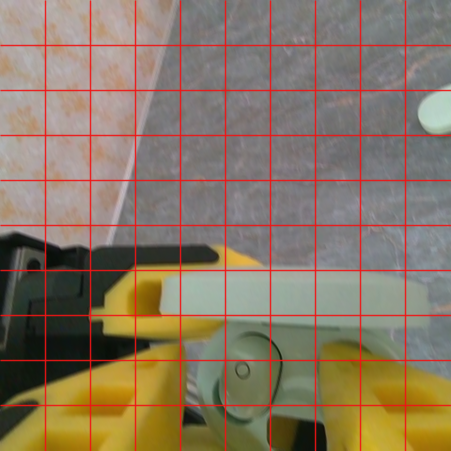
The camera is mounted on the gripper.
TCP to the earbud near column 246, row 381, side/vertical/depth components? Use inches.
0.1 inches to the left, 0.2 inches down, 0.1 inches back

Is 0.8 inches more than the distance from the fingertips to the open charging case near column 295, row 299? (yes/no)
No

